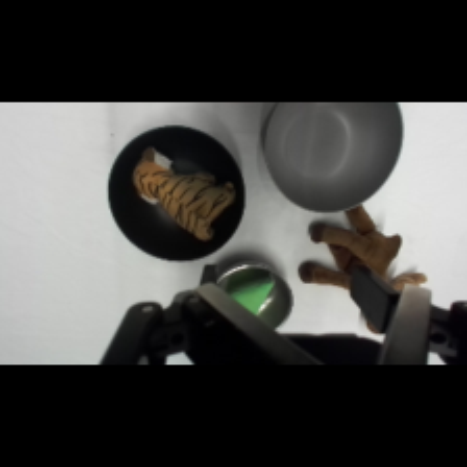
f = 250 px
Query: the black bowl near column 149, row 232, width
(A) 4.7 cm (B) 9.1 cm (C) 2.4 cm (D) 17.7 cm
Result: (D) 17.7 cm
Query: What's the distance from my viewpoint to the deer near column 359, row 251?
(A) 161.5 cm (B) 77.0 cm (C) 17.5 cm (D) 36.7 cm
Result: (D) 36.7 cm
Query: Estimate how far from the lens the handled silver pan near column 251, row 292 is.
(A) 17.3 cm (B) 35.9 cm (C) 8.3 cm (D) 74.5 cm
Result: (B) 35.9 cm
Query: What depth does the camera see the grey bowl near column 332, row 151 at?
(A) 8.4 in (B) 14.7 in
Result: (B) 14.7 in
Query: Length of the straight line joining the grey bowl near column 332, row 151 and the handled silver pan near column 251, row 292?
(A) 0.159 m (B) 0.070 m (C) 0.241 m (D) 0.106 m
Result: (C) 0.241 m
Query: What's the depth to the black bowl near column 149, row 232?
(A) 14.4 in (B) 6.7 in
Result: (A) 14.4 in
